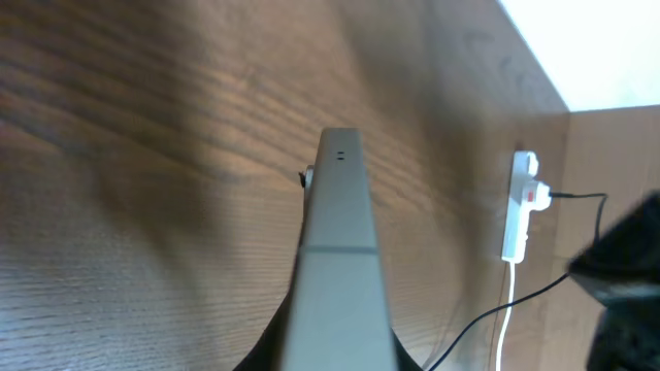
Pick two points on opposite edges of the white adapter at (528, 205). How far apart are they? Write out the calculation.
Real size ≈ 20.1 cm
Edges: (522, 260), (534, 153)
Size in the image = √((534 − 522)² + (260 − 153)²) = 108 px
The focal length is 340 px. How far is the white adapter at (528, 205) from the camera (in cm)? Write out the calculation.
Distance from the camera = focal length × real size ÷ size in the image = 340 × 20.1 ÷ 108 = 63.3 cm
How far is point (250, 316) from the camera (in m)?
0.24
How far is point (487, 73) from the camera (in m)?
0.51
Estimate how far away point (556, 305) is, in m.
0.90
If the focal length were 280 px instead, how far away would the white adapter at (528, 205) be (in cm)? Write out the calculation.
Distance from the camera = focal length × real size ÷ size in the image = 280 × 20.1 ÷ 108 = 52.1 cm
